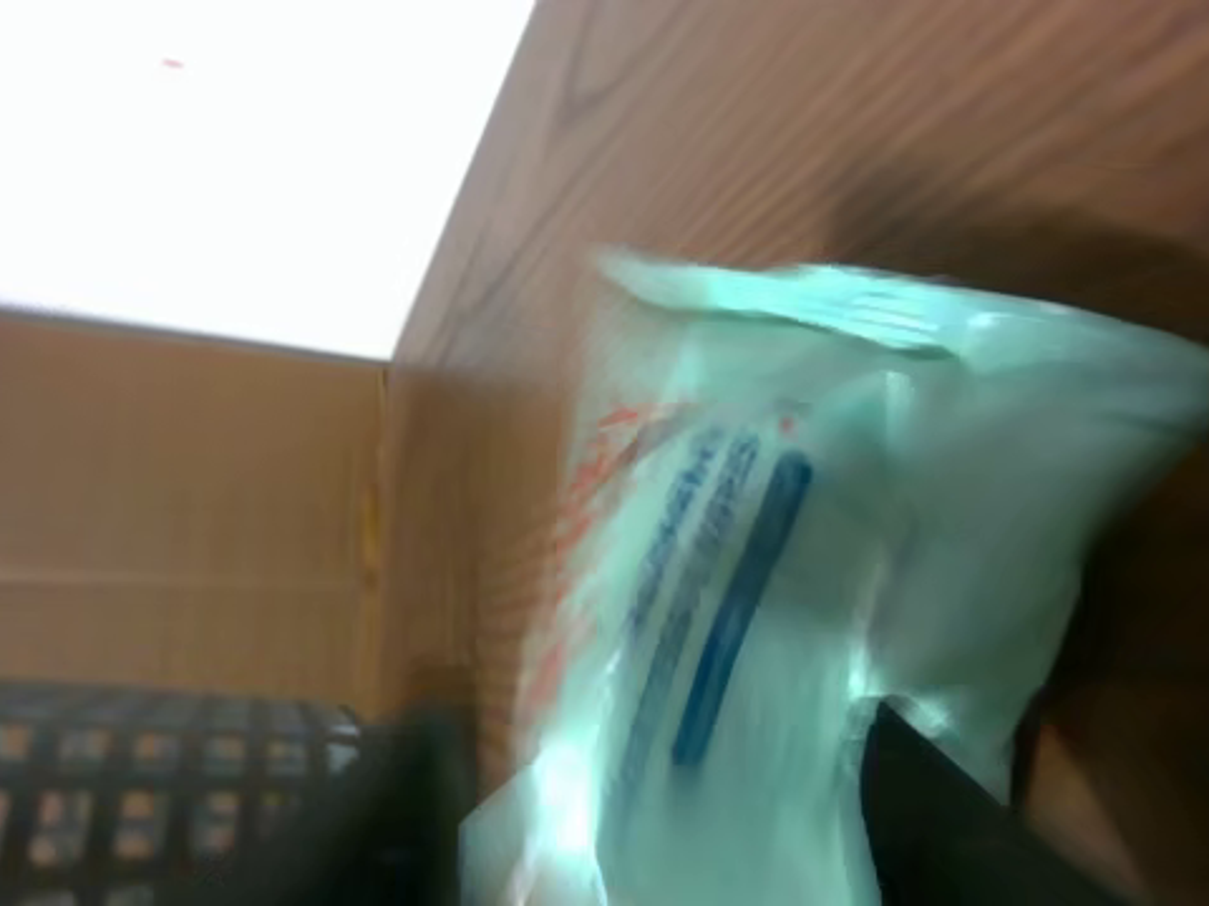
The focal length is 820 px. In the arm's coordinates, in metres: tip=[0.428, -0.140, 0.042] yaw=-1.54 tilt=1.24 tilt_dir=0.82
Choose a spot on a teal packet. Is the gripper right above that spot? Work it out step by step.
Teal packet: pixel (870, 439)
Spot straight below the gripper: (634, 744)
Offset right in the image: about 0.019 m
Offset up in the image: about 0.035 m
Image right, in the arm's axes = (cos(yaw), sin(yaw)) = (cos(-1.54), sin(-1.54)) = (0.031, -1.000)
Image up, in the arm's axes = (-sin(yaw), cos(yaw)) = (1.000, 0.031)
Move = offset right * image right + offset up * image up = 0.019 * (0.031, -1.000) + 0.035 * (1.000, 0.031) = (0.036, -0.018) m
Goal = tip + move = (0.428, -0.140) + (0.036, -0.018) = (0.464, -0.158) m
Distance to move = sqrt(0.036^2 + (-0.018)^2) = 0.040 m
Lined up (within 0.02 m)? 0.040 >= 0.02, so no
